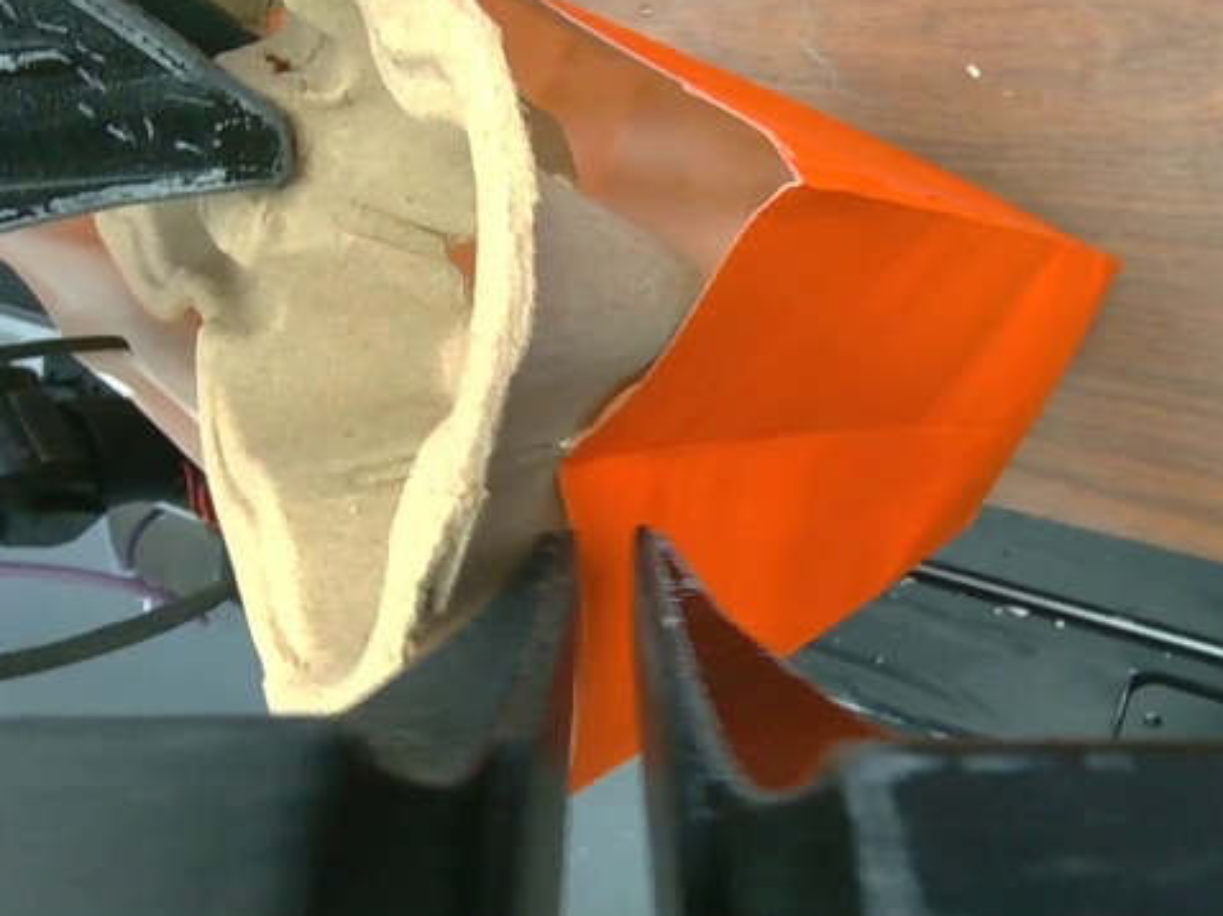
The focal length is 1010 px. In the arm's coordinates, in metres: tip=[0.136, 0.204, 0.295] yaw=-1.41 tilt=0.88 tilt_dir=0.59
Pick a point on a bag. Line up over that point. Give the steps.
Bag: pixel (789, 341)
Going straight down, the gripper lands at: (604, 554)
Error right in the picture: about 0.018 m
Error up in the picture: about 0.030 m
Picture right, in the arm's axes = (cos(yaw), sin(yaw)) = (cos(-1.41), sin(-1.41)) = (0.160, -0.987)
Picture up, in the arm's axes = (-sin(yaw), cos(yaw)) = (0.987, 0.160)
Move = error right * picture right + error up * picture up = 0.018 * (0.160, -0.987) + 0.030 * (0.987, 0.160) = (0.032, -0.013) m
New position = tip + move = (0.136, 0.204) + (0.032, -0.013) = (0.168, 0.191) m
Length of the move = sqrt(0.032^2 + (-0.013)^2) = 0.035 m
Lined up already (within 0.02 m)? 0.035 >= 0.02, so no
